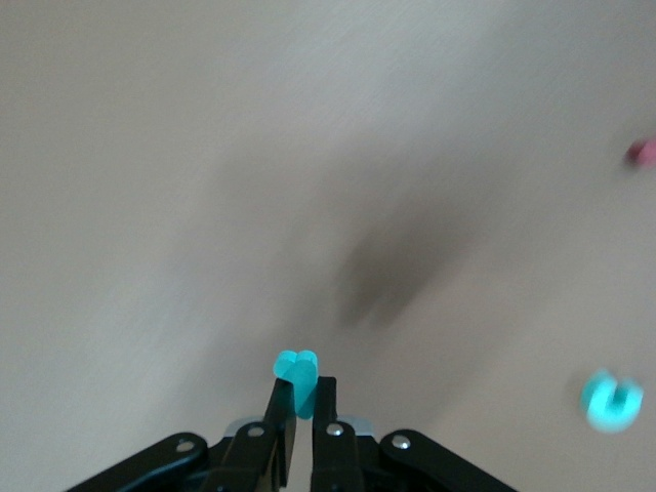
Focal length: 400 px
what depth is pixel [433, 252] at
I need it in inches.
7 inches.
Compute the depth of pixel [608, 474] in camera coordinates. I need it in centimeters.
21 centimeters.
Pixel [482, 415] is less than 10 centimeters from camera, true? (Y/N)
N.
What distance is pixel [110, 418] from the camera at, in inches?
8 inches.
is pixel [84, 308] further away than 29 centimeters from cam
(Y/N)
N.
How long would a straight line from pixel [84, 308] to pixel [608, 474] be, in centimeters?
28 centimeters.
